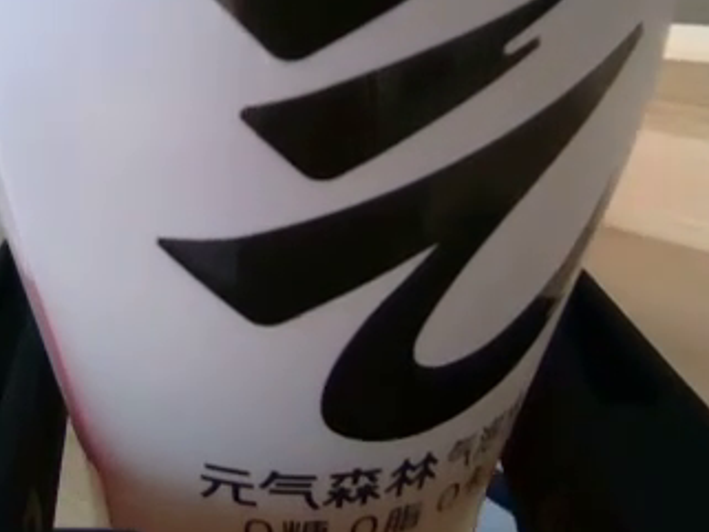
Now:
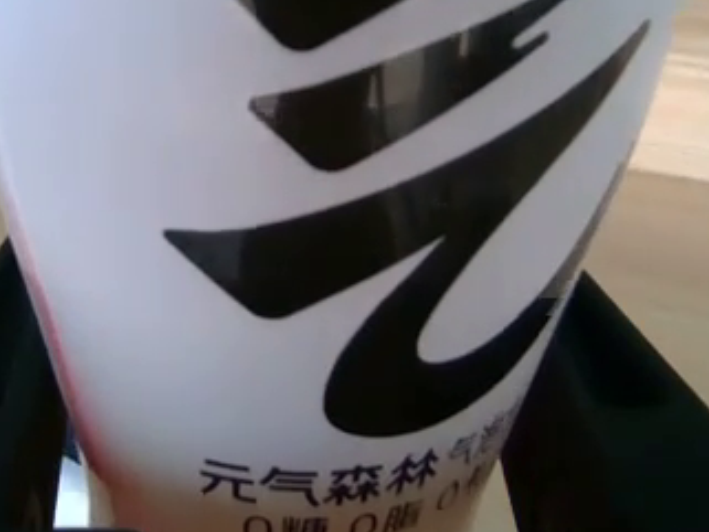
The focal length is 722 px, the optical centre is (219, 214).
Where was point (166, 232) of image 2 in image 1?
moved
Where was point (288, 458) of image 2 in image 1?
moved
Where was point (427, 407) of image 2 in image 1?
on the gripper
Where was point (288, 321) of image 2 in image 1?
moved
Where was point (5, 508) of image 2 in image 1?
on the gripper
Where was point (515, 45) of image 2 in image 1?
on the gripper
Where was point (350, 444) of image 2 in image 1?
moved
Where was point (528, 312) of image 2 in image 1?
on the gripper
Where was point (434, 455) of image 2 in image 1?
on the gripper
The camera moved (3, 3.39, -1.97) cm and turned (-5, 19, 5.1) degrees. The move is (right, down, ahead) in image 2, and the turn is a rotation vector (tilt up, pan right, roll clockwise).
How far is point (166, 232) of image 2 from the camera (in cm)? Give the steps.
In image 1: it moved, so can't triangulate
Estimated depth ≈ 6.2 cm
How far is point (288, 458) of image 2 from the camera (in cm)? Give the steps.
In image 1: it moved, so can't triangulate
Estimated depth ≈ 7.4 cm
